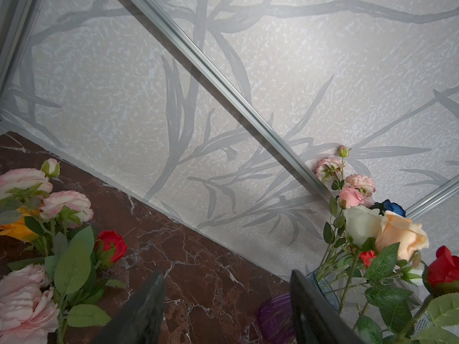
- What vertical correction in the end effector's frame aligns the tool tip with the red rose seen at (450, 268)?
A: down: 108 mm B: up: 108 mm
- A
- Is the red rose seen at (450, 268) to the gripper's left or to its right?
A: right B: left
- A
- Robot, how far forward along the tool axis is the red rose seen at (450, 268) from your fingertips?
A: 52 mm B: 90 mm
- B
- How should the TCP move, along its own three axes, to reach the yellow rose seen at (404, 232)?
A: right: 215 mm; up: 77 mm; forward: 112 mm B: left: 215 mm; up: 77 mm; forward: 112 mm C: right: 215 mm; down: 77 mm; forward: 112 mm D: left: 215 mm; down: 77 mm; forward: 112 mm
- C
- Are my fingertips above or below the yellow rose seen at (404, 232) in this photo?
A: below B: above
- A
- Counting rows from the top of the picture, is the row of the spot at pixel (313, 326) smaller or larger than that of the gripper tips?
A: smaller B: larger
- B
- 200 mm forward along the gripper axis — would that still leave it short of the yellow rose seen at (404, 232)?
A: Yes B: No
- B
